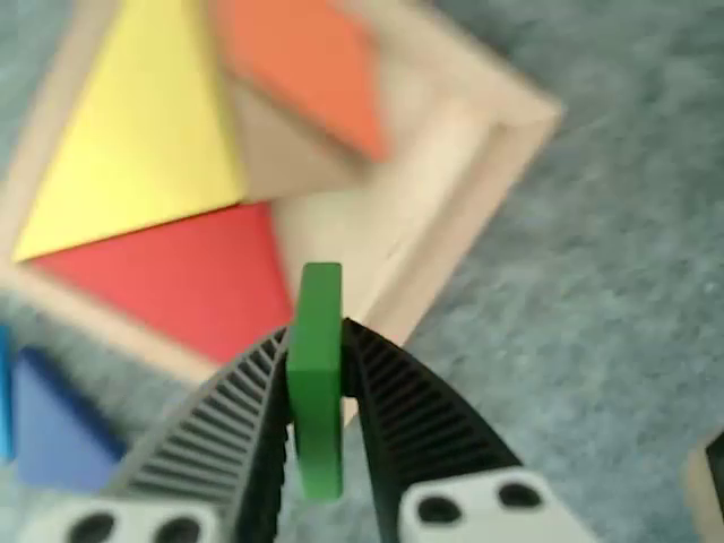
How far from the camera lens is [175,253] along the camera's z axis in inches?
5.73

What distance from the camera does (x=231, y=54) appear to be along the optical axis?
0.429ft

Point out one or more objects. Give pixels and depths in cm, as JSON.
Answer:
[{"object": "yellow triangle", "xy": [137, 146], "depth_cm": 13.7}, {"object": "tray", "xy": [511, 105], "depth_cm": 13.5}, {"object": "red triangle", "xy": [171, 272], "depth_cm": 14.7}]

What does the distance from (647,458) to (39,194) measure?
0.691 feet

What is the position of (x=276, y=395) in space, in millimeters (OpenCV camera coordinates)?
(-16, 23, 98)

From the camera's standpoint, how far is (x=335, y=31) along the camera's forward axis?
12.9 centimetres

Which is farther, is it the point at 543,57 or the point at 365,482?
the point at 365,482

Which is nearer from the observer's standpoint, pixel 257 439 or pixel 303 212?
pixel 257 439

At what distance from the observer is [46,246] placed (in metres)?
0.14

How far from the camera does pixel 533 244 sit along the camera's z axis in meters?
0.16

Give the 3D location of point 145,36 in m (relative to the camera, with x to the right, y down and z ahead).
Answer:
(-0.054, -0.060, 0.130)

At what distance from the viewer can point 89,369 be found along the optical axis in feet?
0.55

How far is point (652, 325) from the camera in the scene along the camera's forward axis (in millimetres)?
164

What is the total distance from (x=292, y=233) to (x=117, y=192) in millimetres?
49

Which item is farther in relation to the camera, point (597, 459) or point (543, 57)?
point (597, 459)

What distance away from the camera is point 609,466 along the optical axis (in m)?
0.18

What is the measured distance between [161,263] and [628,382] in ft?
0.50
